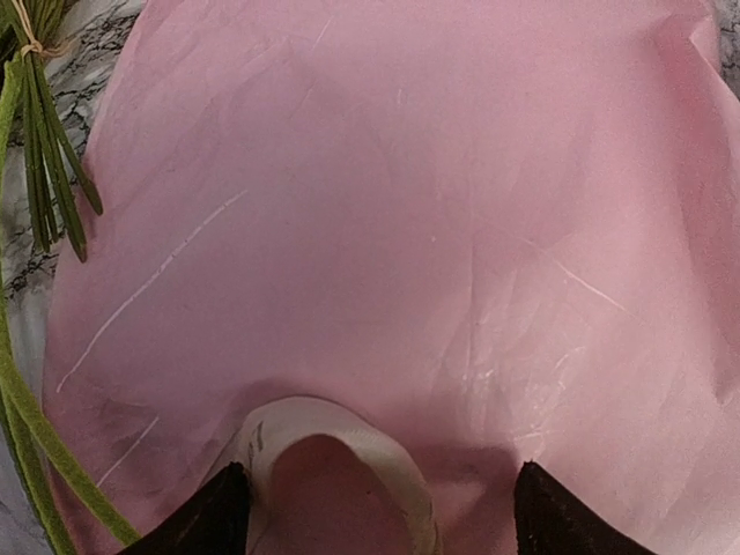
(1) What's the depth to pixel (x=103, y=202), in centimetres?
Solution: About 11 cm.
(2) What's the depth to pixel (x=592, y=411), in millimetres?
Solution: About 88 mm.
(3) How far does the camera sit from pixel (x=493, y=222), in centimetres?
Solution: About 10 cm.
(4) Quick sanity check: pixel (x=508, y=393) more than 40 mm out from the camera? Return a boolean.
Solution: True
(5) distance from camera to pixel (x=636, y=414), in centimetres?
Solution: About 9 cm.
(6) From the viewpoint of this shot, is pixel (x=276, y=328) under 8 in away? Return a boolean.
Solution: True
